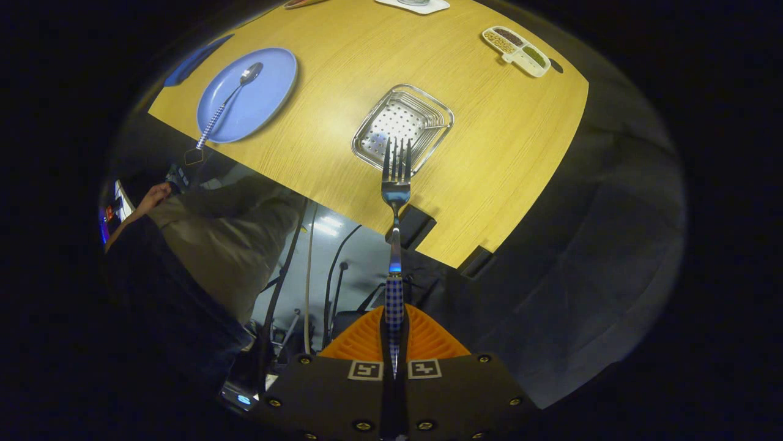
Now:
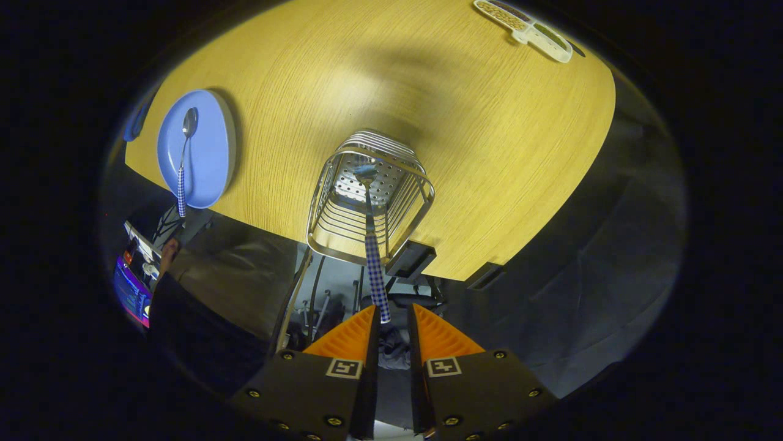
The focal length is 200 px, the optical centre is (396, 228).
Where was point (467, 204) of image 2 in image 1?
[464, 177]
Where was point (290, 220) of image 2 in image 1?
[307, 170]
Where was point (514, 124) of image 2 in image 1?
[499, 119]
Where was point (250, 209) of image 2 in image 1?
[269, 155]
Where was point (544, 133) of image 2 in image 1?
[522, 129]
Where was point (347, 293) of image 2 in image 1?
[317, 314]
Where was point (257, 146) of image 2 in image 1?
[304, 100]
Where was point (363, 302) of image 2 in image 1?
[335, 320]
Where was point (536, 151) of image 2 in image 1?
[516, 142]
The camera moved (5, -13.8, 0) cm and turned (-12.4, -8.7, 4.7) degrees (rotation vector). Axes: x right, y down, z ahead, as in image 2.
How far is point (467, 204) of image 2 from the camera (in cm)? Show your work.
Match in image 1: (464, 177)
Lens distortion: too large to triangulate
Estimated depth ≈ 27.3 cm
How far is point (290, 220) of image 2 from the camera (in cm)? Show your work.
Match in image 1: (307, 170)
Lens distortion: too large to triangulate
Estimated depth ≈ 27.7 cm
